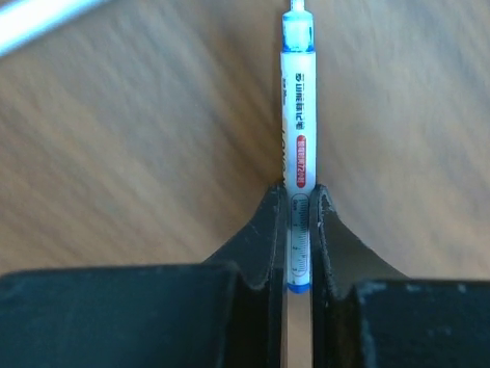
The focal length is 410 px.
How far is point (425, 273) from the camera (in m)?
0.183
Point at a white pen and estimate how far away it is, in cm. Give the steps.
Position in the image: (298, 55)
Edge pixels: (283, 111), (316, 110)
Apparent size = √((316 − 283)² + (111 − 110)²) = 33 px
Actual size ≈ 1.1 cm
Distance = focal length × actual size ÷ apparent size = 410 × 1.1 ÷ 33 = 13.7 cm
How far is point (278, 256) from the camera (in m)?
0.087
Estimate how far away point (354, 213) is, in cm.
16.5
